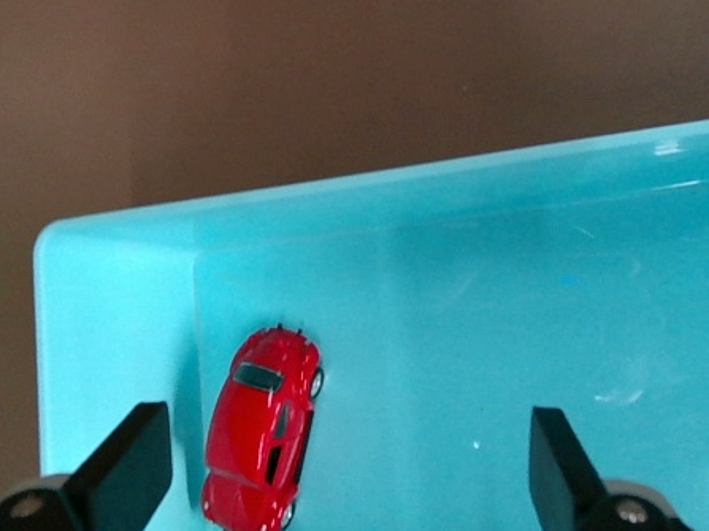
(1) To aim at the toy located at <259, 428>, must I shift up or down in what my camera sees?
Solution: down
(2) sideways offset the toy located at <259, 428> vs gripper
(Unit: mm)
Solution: left: 46
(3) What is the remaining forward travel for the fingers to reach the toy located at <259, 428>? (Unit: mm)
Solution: 91
